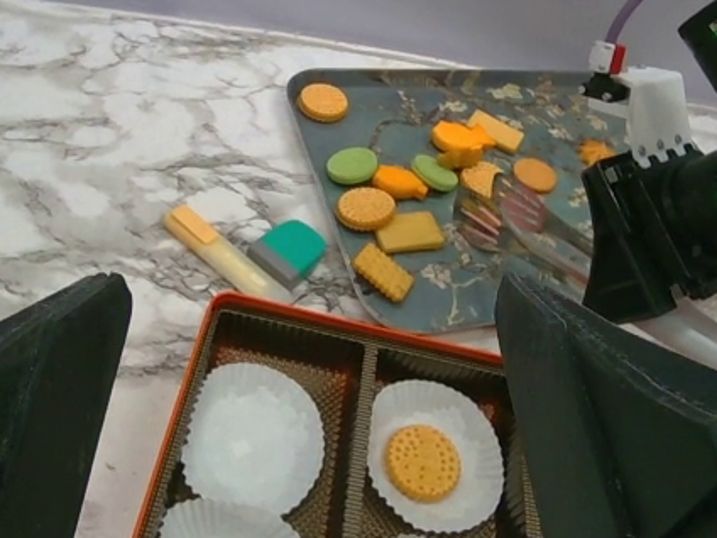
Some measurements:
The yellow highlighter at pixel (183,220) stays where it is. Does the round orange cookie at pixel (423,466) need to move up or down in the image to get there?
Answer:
up
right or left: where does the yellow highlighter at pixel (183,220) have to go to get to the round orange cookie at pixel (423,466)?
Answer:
right
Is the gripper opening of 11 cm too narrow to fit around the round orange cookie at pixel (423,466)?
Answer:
no
